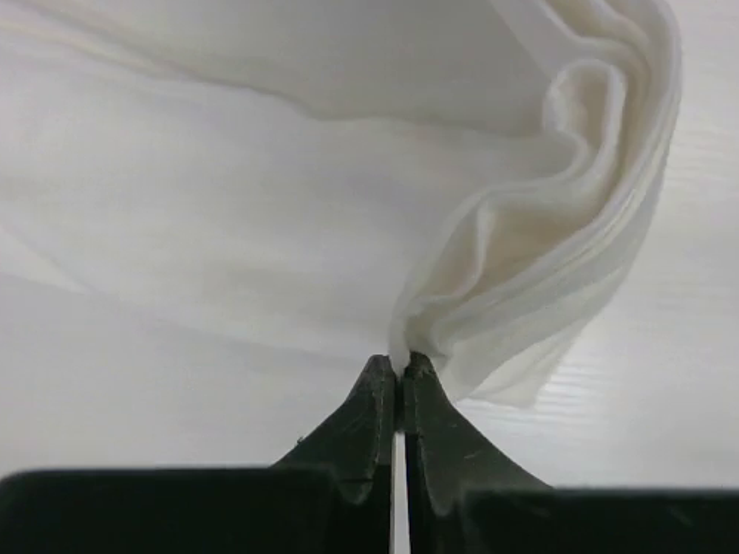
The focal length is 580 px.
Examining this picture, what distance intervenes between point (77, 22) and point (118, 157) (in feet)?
0.163

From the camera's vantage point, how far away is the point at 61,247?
9.90 inches

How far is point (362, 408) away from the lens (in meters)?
0.104

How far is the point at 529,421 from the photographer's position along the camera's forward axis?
239 millimetres

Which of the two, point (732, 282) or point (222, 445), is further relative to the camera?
point (222, 445)

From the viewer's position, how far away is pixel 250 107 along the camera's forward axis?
0.219m

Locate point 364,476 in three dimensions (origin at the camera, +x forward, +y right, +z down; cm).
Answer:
(7.4, -0.1, 2.6)

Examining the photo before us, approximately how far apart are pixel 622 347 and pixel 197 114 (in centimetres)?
18.8

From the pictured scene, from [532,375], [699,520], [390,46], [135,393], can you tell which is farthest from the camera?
[135,393]

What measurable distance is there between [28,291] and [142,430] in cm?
8.0

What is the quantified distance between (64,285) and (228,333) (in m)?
0.076

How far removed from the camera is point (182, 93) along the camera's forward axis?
0.728ft

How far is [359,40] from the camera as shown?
0.674 ft

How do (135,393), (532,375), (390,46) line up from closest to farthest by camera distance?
(390,46) < (532,375) < (135,393)

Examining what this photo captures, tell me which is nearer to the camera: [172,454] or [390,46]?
[390,46]

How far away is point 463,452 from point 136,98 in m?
0.199

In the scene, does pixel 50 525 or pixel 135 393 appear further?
pixel 135 393

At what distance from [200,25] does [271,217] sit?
73 millimetres

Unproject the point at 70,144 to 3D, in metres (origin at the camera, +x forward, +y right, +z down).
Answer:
(0.236, -0.119, -0.053)

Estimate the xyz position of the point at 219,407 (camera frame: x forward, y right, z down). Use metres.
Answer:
(0.263, -0.068, 0.059)

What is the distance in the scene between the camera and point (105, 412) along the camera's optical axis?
0.905ft

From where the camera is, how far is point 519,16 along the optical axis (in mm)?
191

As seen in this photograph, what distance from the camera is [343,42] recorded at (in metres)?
0.206
